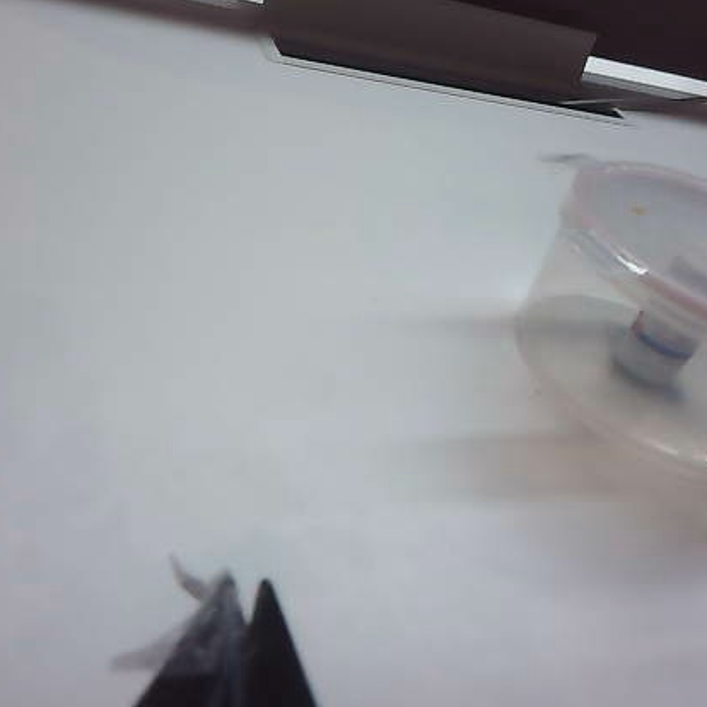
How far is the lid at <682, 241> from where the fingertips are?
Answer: Roughly 374 millimetres
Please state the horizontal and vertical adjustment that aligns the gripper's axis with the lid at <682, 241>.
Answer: Right: 193 millimetres / down: 91 millimetres
